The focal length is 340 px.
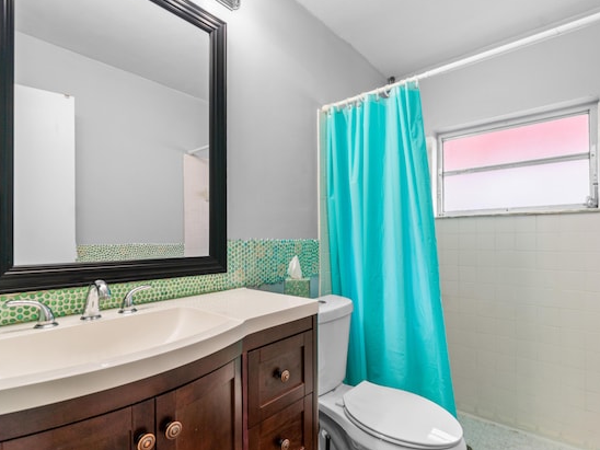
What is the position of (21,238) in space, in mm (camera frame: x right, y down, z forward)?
(-754, 36, 911)

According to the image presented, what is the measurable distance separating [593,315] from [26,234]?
255 cm

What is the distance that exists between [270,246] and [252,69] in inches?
32.4

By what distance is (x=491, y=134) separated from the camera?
90.2 inches

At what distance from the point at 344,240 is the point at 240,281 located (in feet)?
2.16

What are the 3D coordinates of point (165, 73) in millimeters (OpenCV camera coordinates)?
(-508, -572, 1279)

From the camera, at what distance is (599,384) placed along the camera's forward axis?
181 cm

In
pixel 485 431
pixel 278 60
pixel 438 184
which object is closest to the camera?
pixel 278 60

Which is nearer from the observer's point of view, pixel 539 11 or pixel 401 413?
pixel 401 413

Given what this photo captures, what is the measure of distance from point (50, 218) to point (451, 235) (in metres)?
2.20

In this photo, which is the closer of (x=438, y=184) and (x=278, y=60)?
(x=278, y=60)

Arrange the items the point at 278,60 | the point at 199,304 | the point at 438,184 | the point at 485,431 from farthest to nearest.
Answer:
the point at 438,184
the point at 485,431
the point at 278,60
the point at 199,304

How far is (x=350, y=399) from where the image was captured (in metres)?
1.44

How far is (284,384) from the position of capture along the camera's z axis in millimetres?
1044

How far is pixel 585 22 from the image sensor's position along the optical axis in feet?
3.95

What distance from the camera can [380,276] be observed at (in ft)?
5.65

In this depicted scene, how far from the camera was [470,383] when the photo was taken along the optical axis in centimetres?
221

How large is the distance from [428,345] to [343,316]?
41cm

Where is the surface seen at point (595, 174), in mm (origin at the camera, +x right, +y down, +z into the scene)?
(1653, -282, 1897)

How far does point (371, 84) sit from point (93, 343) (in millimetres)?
2249

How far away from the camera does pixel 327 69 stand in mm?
1995

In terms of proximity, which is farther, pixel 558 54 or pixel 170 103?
pixel 558 54

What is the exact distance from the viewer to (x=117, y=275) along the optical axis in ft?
3.54
